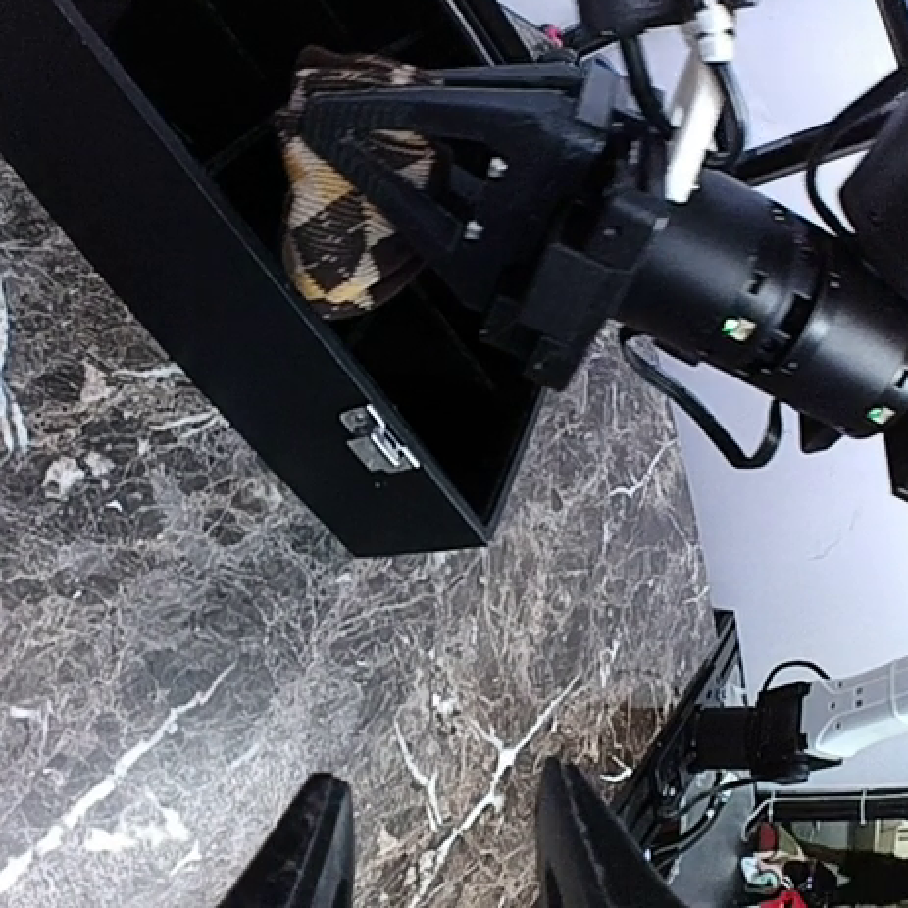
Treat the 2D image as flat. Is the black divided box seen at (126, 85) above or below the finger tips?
Above
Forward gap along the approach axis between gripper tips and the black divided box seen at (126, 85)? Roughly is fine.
134 mm
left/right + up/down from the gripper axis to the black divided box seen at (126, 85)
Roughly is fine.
94 mm to the left, then 116 mm up
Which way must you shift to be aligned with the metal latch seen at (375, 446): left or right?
Left
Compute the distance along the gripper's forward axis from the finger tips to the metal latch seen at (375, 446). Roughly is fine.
147 mm
